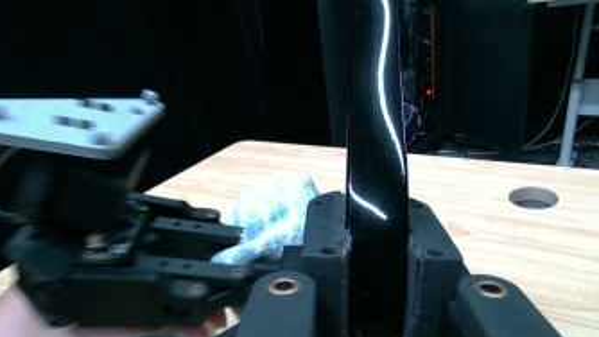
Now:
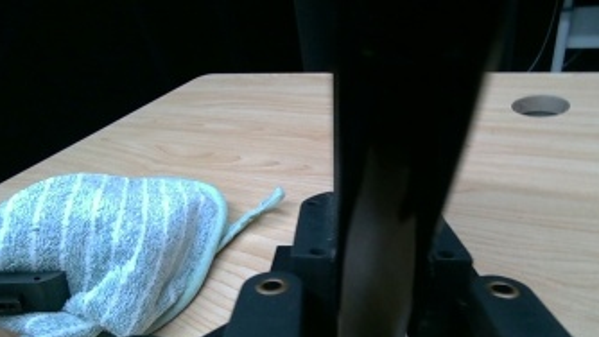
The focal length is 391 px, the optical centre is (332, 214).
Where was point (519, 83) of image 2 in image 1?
[518, 173]
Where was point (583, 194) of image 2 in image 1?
[560, 286]
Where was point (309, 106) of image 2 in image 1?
[333, 181]
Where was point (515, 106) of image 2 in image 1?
[512, 196]
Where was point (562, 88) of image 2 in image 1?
[554, 182]
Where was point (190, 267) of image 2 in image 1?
hidden
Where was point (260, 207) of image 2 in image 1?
hidden
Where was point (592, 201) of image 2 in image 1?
[566, 293]
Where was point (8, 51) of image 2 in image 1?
hidden
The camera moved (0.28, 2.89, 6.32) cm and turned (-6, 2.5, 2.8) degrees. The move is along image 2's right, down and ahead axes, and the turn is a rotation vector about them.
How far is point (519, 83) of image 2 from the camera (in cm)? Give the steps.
In image 1: (518, 173)
Lens distortion: small
With the camera's turn undone = (518, 173) rotated by (6, -2.5, -2.8) degrees = (497, 124)
Shift in y = 124 − 83 = 41 px
Pixels from centre = 124 − 214 = -90 px
Depth = (focal length × move down − pixels from centre × move ahead) ÷ shift = (391 × 2.89 − (-90) × 6.32) ÷ 41 = (1129.99 − (-568.8)) ÷ 41 = 1698.79 ÷ 41 = 41.4 cm
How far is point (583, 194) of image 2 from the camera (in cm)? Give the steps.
In image 1: (560, 286)
Lens distortion: small
With the camera's turn undone = (560, 286) rotated by (6, -2.5, -2.8) degrees = (537, 233)
Shift in x = 537 − 583 = -46 px
Pixels from centre = 537 − 332 = 205 px
Depth = (focal length × move right − pixels from centre × move ahead) ÷ shift = (391 × 0.28 − 205 × 6.32) ÷ (-46) = (109.48 − 1295.6) ÷ (-46) = -1186.12 ÷ (-46) = 25.8 cm
